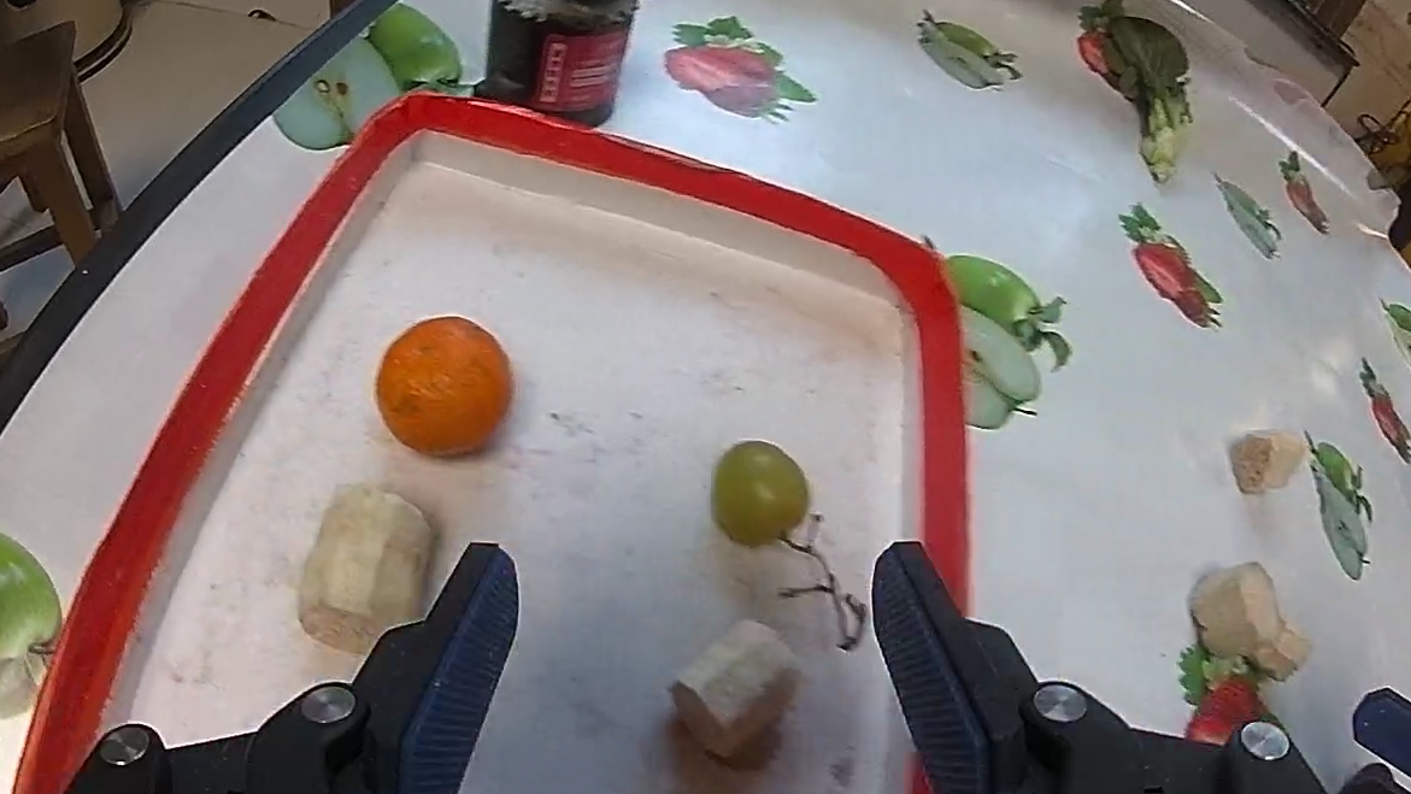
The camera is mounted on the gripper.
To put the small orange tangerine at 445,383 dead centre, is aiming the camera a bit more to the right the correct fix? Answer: no
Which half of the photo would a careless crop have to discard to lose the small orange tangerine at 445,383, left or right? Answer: left
